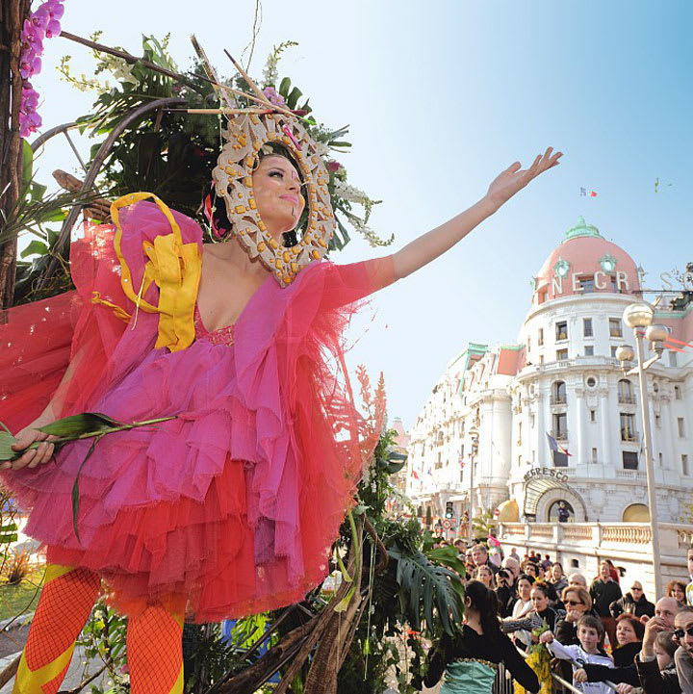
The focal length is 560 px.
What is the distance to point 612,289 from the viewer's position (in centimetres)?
3659

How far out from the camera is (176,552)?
1.32m

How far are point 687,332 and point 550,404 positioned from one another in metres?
9.66

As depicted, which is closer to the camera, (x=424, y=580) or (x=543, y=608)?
(x=424, y=580)

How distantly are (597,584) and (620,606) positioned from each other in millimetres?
809

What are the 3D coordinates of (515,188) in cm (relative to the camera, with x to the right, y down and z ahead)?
(59, -56, 197)

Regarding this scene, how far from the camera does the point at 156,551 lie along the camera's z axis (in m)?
1.30

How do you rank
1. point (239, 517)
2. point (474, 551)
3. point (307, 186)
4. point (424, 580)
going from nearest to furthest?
point (239, 517) → point (307, 186) → point (424, 580) → point (474, 551)

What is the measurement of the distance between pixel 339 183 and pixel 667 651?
13.2 feet

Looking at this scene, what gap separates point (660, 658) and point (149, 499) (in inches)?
171

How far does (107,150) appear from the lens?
2.22 meters

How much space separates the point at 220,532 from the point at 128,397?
45cm

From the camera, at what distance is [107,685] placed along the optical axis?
3686 mm

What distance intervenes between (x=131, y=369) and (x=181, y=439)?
379 mm

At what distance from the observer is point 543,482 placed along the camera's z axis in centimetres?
3322

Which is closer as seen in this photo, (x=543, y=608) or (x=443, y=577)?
(x=443, y=577)

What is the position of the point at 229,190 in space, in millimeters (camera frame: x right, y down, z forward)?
(-426, -571, 2045)

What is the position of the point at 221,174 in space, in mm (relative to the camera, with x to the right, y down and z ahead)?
(-446, -616, 2008)

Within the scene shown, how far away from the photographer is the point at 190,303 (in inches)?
69.2

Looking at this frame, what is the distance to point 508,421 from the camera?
138 feet

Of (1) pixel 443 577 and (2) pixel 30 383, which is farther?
(1) pixel 443 577

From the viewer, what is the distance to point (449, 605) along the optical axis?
2764 mm

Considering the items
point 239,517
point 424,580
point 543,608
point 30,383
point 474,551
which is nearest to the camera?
point 239,517
